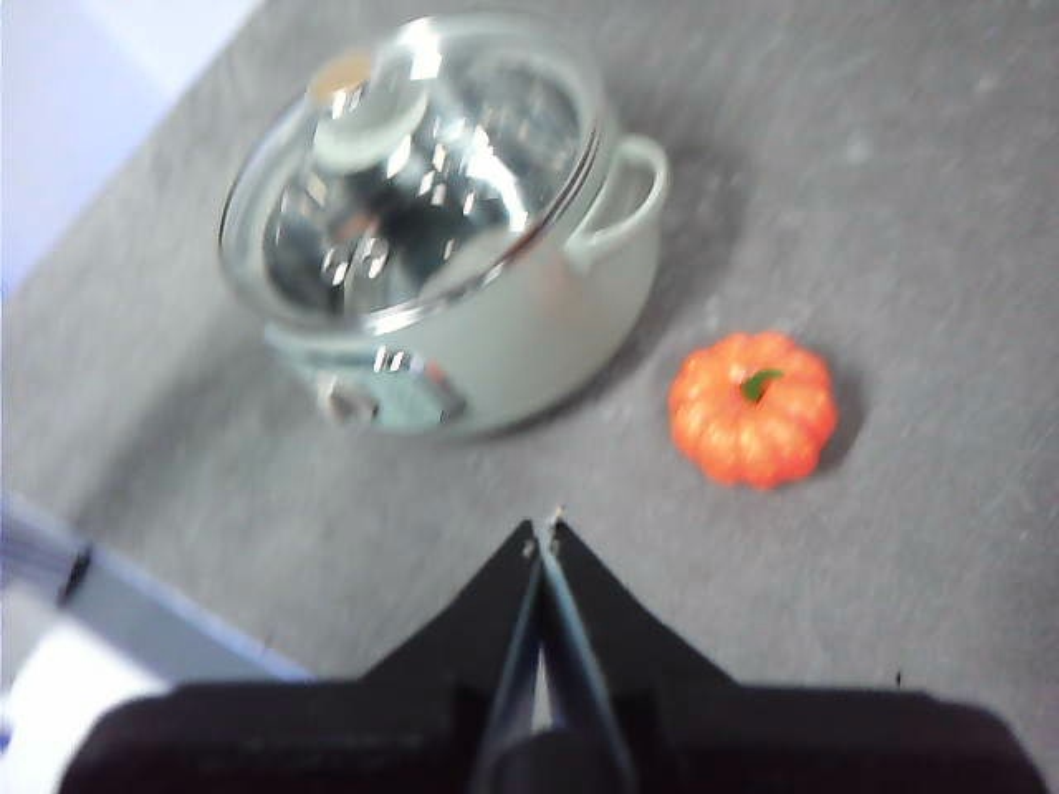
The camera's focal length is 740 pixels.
width (the pot): 22.0 centimetres.
range to the lid: 51.9 centimetres.
required jaw opening for the orange pumpkin: 8.0 centimetres.
camera-to-orange pumpkin distance: 36.2 centimetres.
